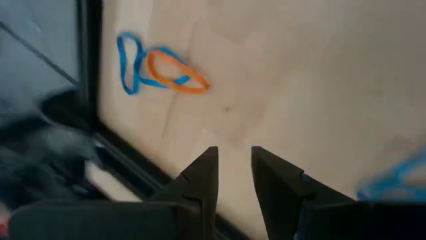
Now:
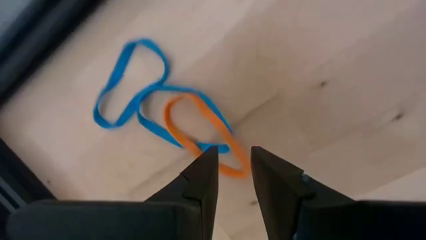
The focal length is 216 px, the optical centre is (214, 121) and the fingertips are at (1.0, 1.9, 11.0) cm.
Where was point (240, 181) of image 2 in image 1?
[199, 96]
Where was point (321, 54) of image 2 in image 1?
out of view
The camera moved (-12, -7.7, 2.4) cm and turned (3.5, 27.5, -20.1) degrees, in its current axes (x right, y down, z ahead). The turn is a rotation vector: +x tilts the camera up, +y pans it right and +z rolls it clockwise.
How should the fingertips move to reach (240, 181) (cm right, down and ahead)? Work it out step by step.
Same point in image 1: (199, 96)
Lens distortion: small
Corrected for the turn = (199, 96) rotated by (-3.5, -27.5, 20.1) degrees = (94, 82)
Parallax in x = 94 - 240 = -146 px
Pixels from centre = 94 - 214 = -120 px
Depth = (focal length × move right - pixels from centre × move ahead) / parallax = (216 × (-12) - (-120) × 2.4) / (-146) = (-2592 - (-288)) / (-146) = -2304 / (-146) = 15.8 cm
Right of the camera = (x - centre x) × depth / focal length = (240 - 214) × 15.8 / 216 = 1.9 cm
Down from the camera = (y - centre y) × depth / focal length = (181 - 121) × 15.8 / 216 = 4.4 cm
From the fingertips = (right, down, depth) - fingertips = (1.9, 4.4, 15.8) - (1.0, 1.9, 11.0) = (0.9, 2.5, 4.8) cm
If I closed now, would that point be between the fingertips? no
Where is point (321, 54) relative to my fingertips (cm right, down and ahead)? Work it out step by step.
Same point in image 1: out of view, so can't triangulate
Estimated depth ≈ 12.5 cm
Right of the camera = (x - centre x) × depth / focal length = (321 - 214) × 12.5 / 216 = 6.2 cm
Down from the camera = (y - centre y) × depth / focal length = (54 - 121) × 12.5 / 216 = -3.9 cm
From the fingertips = (right, down, depth) - fingertips = (6.2, -3.9, 12.5) - (1.0, 1.9, 11.0) = (5.2, -5.8, 1.5) cm
If I closed now, would that point be between the fingertips? no
